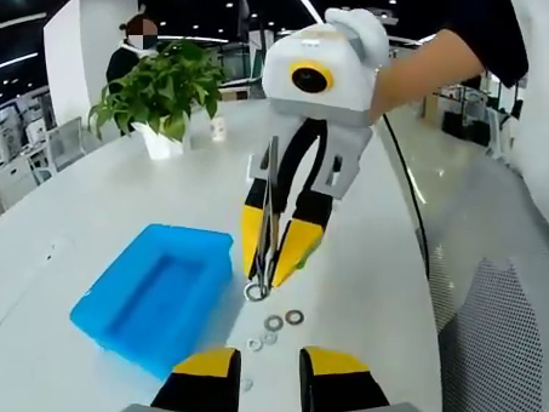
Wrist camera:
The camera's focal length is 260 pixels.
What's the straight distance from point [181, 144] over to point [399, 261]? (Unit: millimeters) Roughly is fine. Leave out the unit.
642
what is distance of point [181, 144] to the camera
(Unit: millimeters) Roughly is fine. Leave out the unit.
703
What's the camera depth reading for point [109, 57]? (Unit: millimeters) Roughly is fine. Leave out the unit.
2344
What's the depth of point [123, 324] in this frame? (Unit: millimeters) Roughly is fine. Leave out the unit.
226
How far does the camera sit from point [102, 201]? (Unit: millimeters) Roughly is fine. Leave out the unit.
500
